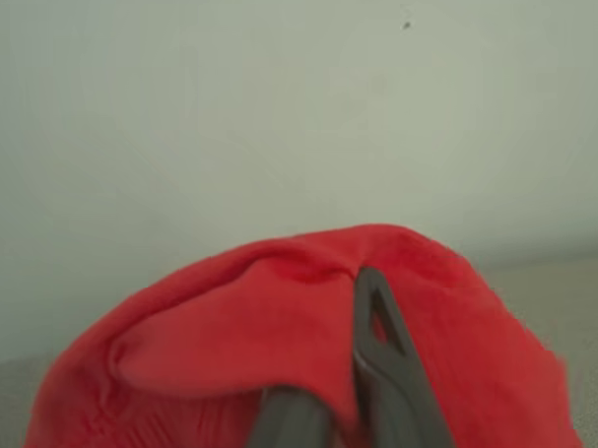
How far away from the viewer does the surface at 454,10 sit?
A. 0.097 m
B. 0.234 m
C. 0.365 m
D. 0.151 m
C
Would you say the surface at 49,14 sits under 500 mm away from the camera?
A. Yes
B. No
A
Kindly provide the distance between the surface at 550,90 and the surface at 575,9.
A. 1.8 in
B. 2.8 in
B
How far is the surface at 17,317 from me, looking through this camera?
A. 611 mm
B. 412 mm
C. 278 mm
B
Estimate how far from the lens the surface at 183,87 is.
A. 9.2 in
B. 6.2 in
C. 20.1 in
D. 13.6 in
D
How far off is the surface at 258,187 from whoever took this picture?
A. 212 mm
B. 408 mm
B
